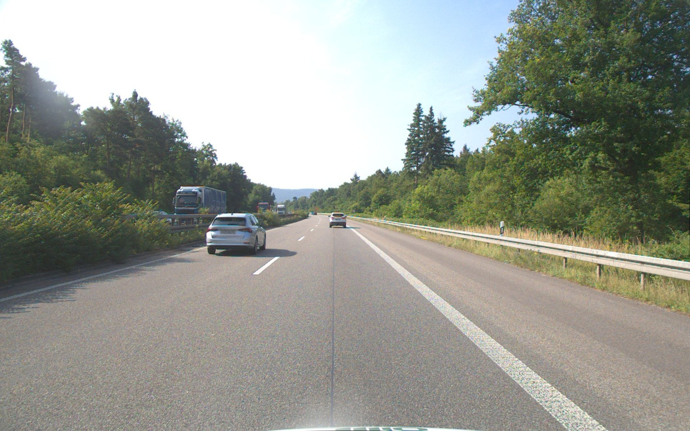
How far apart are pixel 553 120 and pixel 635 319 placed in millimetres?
31607

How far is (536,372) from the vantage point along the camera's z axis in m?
5.84

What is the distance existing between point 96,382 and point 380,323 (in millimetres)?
4127

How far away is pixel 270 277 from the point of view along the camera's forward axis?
14.1m

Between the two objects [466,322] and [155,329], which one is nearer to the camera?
[155,329]

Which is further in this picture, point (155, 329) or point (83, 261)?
point (83, 261)

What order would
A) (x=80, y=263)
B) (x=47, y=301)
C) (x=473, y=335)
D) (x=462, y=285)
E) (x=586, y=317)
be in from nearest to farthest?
(x=473, y=335) → (x=586, y=317) → (x=47, y=301) → (x=462, y=285) → (x=80, y=263)

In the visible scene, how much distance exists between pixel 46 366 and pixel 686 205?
85.8 ft

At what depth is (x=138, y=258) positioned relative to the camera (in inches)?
753

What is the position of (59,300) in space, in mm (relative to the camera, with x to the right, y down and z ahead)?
(-4978, 1444, 9930)

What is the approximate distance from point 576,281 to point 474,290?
334 centimetres

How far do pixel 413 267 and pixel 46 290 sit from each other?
9.83 metres

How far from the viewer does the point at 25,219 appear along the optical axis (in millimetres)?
13045

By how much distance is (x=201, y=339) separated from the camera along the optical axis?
7114mm

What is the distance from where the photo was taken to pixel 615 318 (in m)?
8.97

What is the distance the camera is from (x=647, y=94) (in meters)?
29.2

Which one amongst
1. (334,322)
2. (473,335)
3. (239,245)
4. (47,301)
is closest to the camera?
(473,335)

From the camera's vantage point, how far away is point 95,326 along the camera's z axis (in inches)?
309

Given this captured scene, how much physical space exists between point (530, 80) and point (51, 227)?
2425cm

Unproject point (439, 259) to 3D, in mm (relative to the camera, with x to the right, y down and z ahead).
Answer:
(3103, 1575, 20296)

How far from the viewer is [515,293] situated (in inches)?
461

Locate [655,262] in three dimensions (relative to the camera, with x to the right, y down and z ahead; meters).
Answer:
(5.88, 0.92, 11.19)

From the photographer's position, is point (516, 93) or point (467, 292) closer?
point (467, 292)
